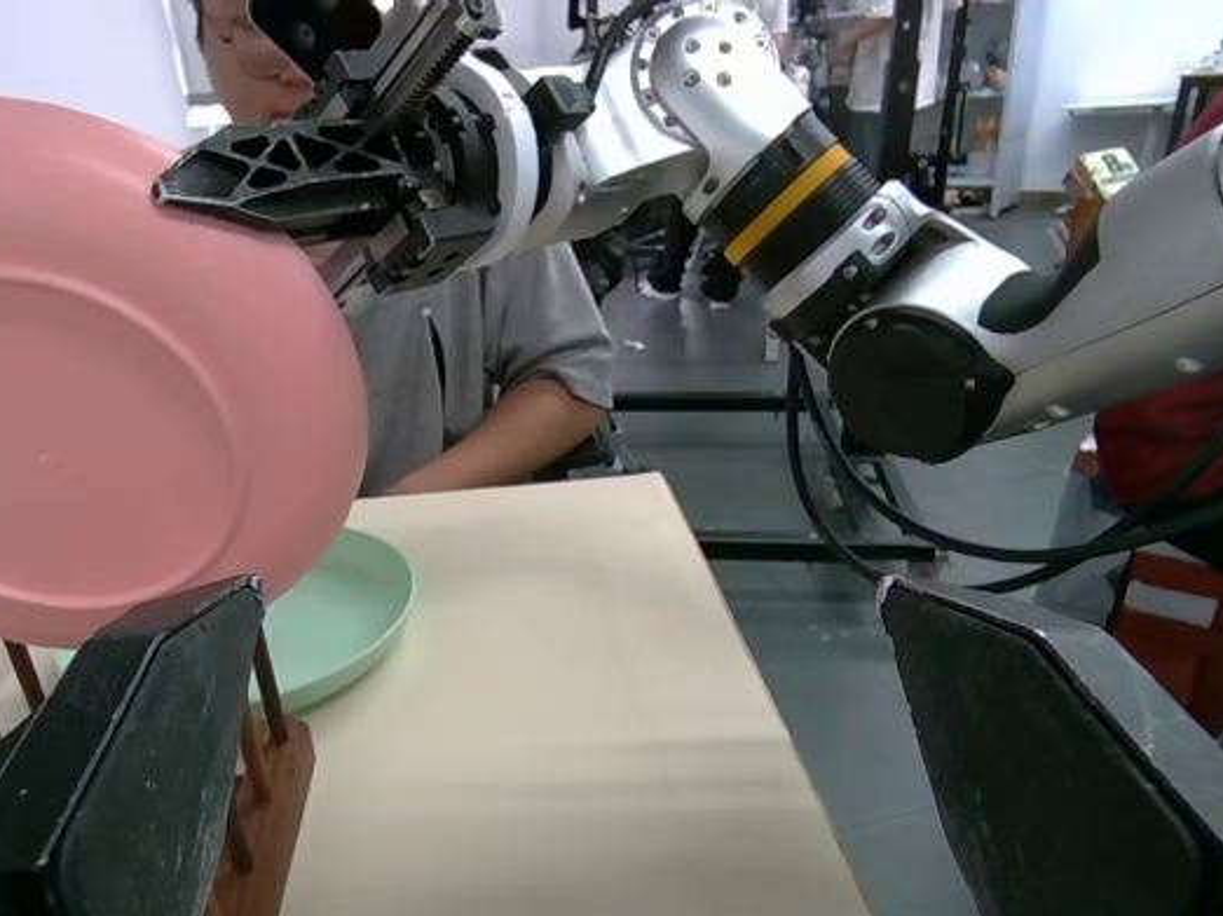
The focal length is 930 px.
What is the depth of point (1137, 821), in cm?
6.4
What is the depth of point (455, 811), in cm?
38.0
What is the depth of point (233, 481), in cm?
26.4
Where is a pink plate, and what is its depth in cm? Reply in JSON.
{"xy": [55, 399], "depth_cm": 24.2}
